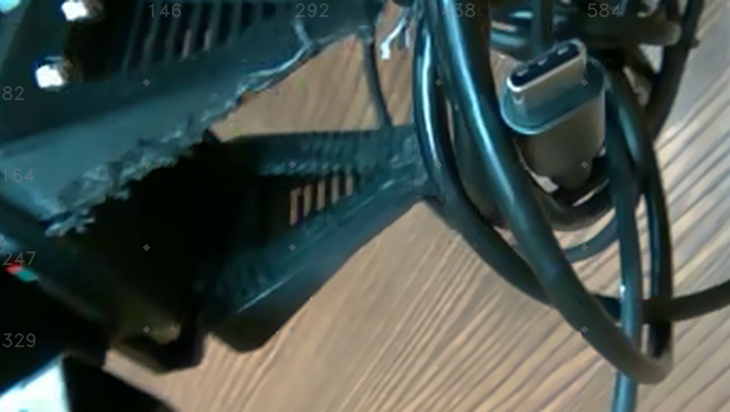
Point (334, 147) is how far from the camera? 8 in.
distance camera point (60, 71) 6 in.
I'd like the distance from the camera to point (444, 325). 16 in.
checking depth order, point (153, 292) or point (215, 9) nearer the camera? Point (215, 9).
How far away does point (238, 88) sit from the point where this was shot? 5 in.
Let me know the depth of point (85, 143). 5 in.
